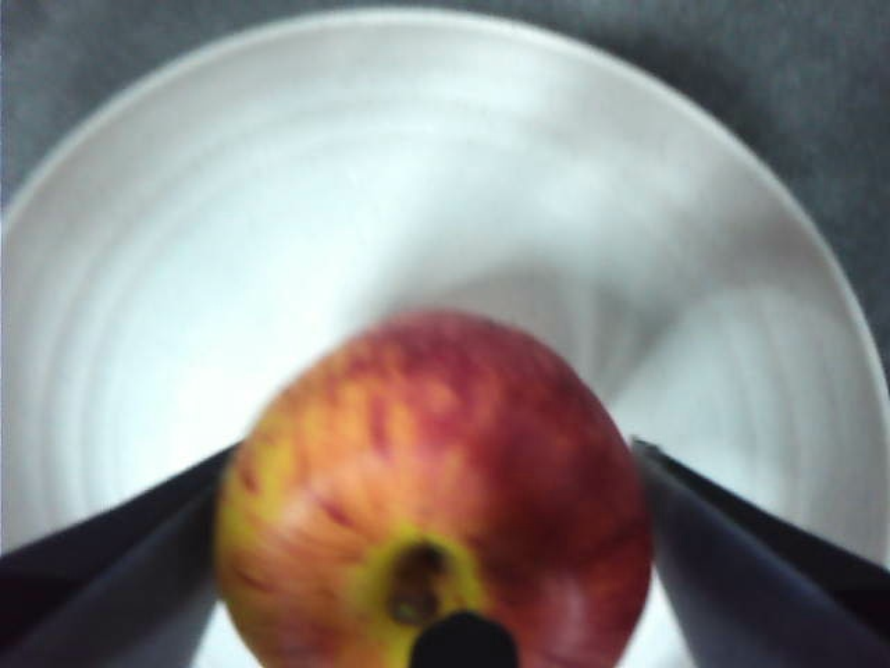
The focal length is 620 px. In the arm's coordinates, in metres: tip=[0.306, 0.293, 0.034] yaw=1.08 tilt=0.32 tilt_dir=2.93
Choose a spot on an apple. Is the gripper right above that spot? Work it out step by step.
Apple: at (433, 487)
Spot straight below the gripper: (455, 453)
Error right in the picture ≈ 0.001 m
Error up in the picture ≈ 0.009 m (measured parallel to the ground, though from here the point appears below the landing spot)
Picture right, in the arm's axes = (cos(yaw), sin(yaw)) = (cos(1.08), sin(1.08)) = (0.471, 0.882)
Picture up, in the arm's axes = (-sin(yaw), cos(yaw)) = (-0.882, 0.471)
Move = error right × picture right + error up × picture up = 0.001 × (0.471, 0.882) + 0.009 × (-0.882, 0.471) = (-0.007, 0.005) m
New position = tip + move = (0.306, 0.293) + (-0.007, 0.005) = (0.299, 0.298) m
Length of the move = √((-0.007)² + 0.005²) = 0.009 m
Lined up (within 0.02 m)? 0.009 < 0.02, so yes
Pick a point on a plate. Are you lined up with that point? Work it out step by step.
Plate: at (280, 209)
Spot straight below the gripper: (455, 453)
Error right in the picture ≈ -0.040 m
Error up in the picture ≈ 0.052 m
Picture right, in the arm's axes = (cos(yaw), sin(yaw)) = (cos(1.08), sin(1.08)) = (0.471, 0.882)
Picture up, in the arm's axes = (-sin(yaw), cos(yaw)) = (-0.882, 0.471)
Move = error right × picture right + error up × picture up = -0.040 × (0.471, 0.882) + 0.052 × (-0.882, 0.471) = (-0.065, -0.011) m
New position = tip + move = (0.306, 0.293) + (-0.065, -0.011) = (0.241, 0.282) m
Length of the move = √((-0.065)² + (-0.011)²) = 0.066 m
Lined up (within 0.02 m)? 0.066 ≥ 0.02, so no
